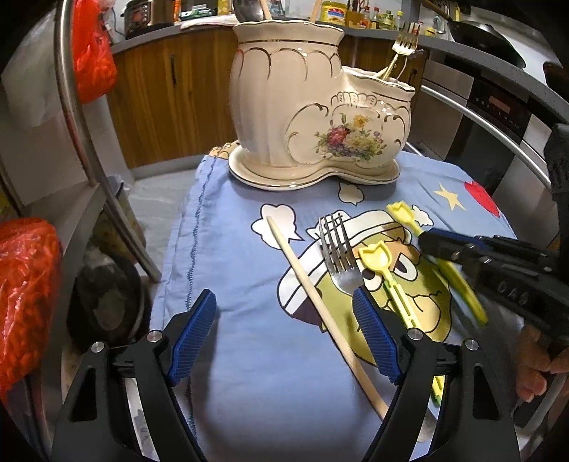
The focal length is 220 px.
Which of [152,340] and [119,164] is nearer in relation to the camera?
[152,340]

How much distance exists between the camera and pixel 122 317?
1.434 feet

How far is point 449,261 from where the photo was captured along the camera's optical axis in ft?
0.407

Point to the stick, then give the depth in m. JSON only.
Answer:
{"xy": [320, 302], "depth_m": 0.136}

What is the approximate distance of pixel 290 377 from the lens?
104mm

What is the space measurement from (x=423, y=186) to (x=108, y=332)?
0.740 metres

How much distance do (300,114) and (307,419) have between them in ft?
0.620

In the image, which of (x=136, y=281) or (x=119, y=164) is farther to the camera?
(x=119, y=164)

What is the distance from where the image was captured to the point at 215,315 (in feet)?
0.406

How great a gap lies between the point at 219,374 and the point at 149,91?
110.4 centimetres

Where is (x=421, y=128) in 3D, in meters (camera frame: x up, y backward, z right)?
(0.348, -0.553, 0.445)

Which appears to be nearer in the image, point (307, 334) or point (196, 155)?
point (307, 334)

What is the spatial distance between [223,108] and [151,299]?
2.830ft

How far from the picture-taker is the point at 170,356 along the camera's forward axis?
6.2 cm

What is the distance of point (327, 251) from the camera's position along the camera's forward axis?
16.5cm

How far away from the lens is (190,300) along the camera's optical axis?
0.416 ft

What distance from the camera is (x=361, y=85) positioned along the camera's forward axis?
5.47 inches

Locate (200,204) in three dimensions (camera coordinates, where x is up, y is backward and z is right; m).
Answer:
(0.026, -0.179, -0.074)
